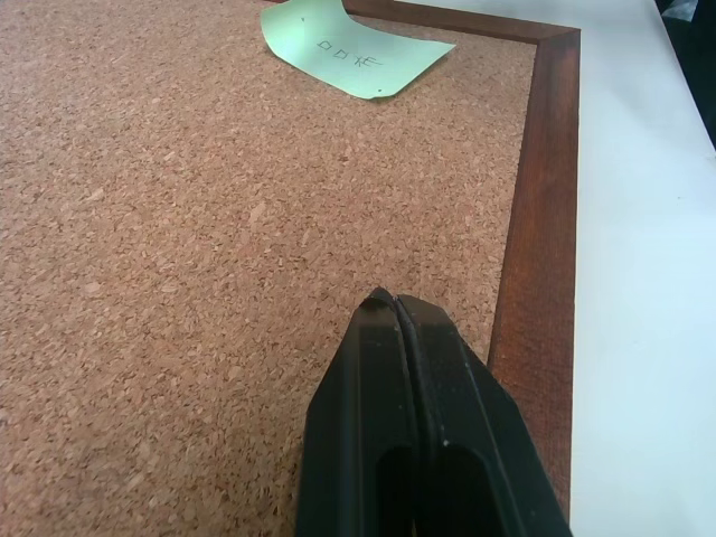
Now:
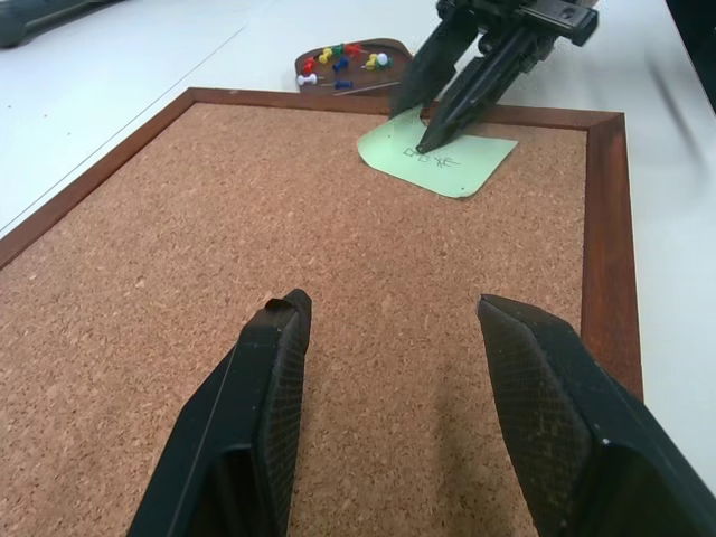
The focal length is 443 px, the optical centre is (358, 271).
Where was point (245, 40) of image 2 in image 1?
out of view
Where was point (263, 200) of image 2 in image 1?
[124, 82]
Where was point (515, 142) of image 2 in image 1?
[451, 46]
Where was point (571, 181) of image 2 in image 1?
[512, 94]
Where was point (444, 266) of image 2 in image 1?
[342, 173]
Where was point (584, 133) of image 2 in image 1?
[534, 46]
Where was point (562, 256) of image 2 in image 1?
[491, 173]
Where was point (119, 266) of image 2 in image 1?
out of view
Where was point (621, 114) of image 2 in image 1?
[577, 30]
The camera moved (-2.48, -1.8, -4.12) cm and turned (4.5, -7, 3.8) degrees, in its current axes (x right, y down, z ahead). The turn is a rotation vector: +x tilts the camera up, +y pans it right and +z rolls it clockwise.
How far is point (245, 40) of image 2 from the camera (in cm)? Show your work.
Match in image 1: out of view, so can't triangulate
Depth ≈ 42.3 cm
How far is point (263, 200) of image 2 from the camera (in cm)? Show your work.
Match in image 1: (124, 82)
Lens distortion: small
With the camera's turn undone = (124, 82) rotated by (-4.5, 7, -3.8) degrees = (185, 144)
Shift in x = 185 - 263 = -78 px
Pixels from centre = 185 - 358 = -173 px
Depth = (focal length * move right - pixels from centre * move ahead) / shift = (443 * (-2.48) - (-173) * (-4.12)) / (-78) = (-1098.64 - 712.76) / (-78) = -1811.4 / (-78) = 23.2 cm
